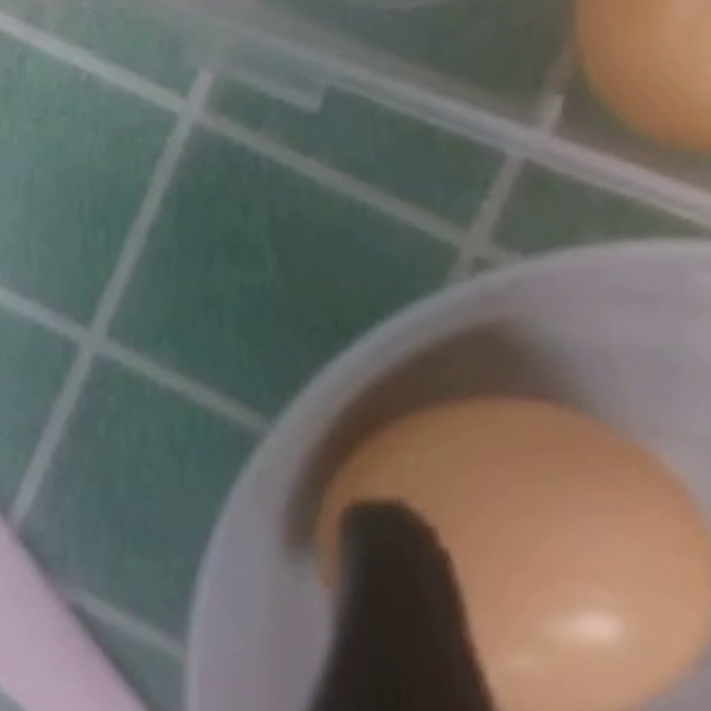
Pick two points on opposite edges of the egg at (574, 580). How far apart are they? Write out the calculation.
Real span ~ 5.1 cm
Endpoints: (376, 433), (691, 668)
Span in the image = sqrt((691 - 376)**2 + (668 - 433)**2) = 393 px
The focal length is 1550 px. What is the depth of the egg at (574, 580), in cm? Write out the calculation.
Depth = focal length * real span / span in the image = 1550 * 5.1 / 393 = 20.1 cm
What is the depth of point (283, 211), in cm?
23.9
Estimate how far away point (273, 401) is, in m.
0.243
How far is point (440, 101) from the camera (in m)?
0.232
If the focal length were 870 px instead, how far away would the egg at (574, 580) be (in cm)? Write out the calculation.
Depth = focal length * real span / span in the image = 870 * 5.1 / 393 = 11.3 cm
